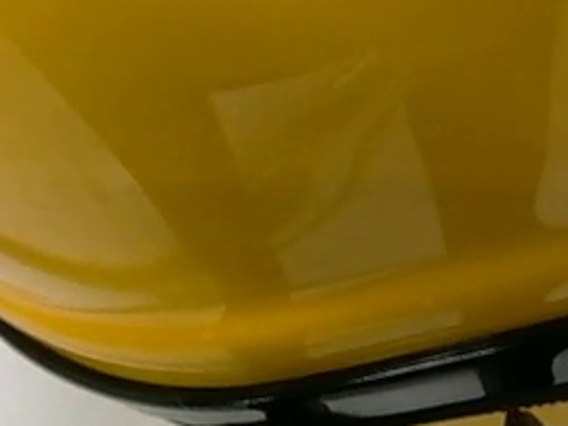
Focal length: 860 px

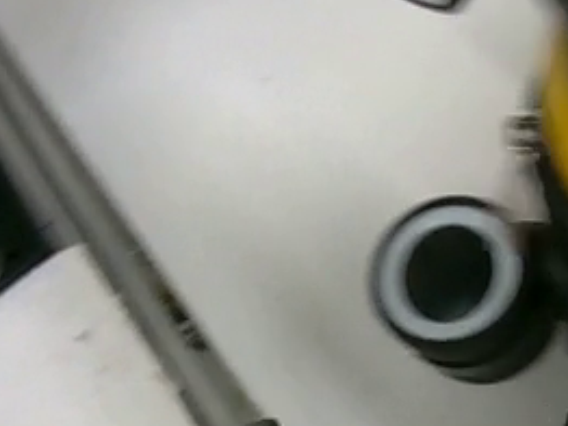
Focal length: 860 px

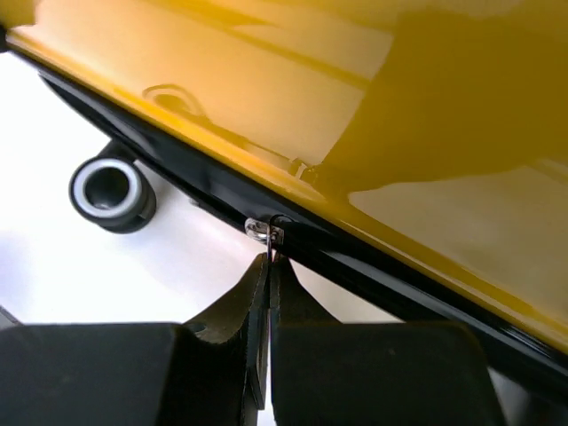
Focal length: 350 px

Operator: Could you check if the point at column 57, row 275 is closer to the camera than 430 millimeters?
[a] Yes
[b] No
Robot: [a] Yes
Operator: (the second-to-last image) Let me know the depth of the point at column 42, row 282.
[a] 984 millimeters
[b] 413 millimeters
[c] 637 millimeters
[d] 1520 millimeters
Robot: [b] 413 millimeters
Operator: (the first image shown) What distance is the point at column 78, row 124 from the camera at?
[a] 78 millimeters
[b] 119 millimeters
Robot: [a] 78 millimeters
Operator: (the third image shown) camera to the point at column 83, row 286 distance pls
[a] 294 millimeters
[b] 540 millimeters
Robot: [a] 294 millimeters
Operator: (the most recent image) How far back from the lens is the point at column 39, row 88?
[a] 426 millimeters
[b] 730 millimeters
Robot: [a] 426 millimeters
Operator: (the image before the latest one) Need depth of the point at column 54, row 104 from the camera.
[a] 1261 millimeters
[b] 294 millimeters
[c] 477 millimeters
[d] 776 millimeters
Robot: [c] 477 millimeters
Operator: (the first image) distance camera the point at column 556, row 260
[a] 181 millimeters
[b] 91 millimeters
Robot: [b] 91 millimeters
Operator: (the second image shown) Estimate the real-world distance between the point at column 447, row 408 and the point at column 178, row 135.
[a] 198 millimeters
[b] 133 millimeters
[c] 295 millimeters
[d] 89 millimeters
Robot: [a] 198 millimeters
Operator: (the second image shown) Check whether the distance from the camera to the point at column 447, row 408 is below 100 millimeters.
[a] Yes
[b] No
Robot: [b] No
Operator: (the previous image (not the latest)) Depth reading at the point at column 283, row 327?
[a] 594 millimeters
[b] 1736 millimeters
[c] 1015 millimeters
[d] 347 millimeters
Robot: [d] 347 millimeters
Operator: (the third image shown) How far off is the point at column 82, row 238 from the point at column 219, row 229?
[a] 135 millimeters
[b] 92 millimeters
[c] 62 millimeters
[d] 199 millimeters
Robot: [a] 135 millimeters
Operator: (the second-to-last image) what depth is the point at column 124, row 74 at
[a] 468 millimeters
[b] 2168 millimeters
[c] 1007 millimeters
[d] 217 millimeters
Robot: [a] 468 millimeters
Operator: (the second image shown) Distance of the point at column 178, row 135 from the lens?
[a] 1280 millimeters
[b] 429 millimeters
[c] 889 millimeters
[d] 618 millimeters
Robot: [b] 429 millimeters
